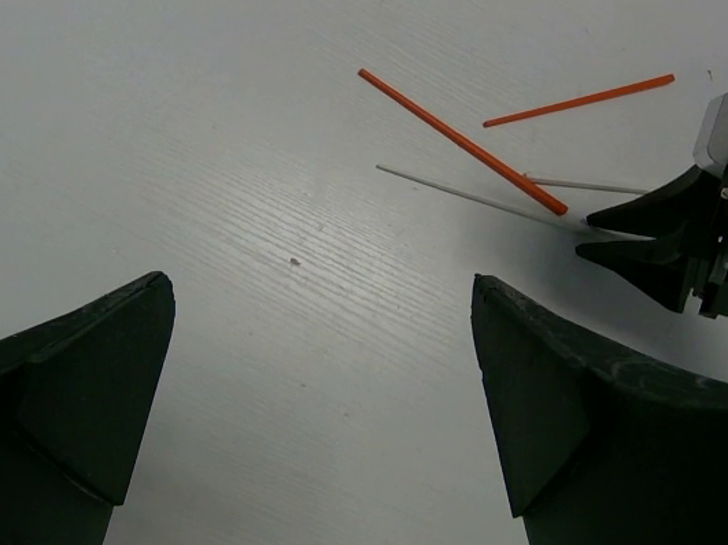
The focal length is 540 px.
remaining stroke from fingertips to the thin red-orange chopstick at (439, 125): 22.9 cm
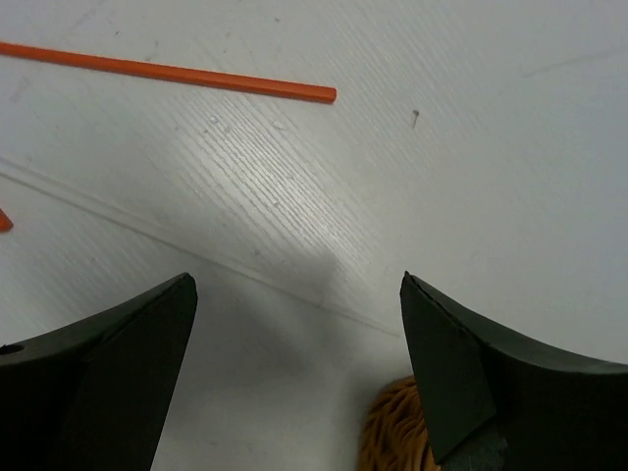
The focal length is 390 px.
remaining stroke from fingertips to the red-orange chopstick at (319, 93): 10.5 cm
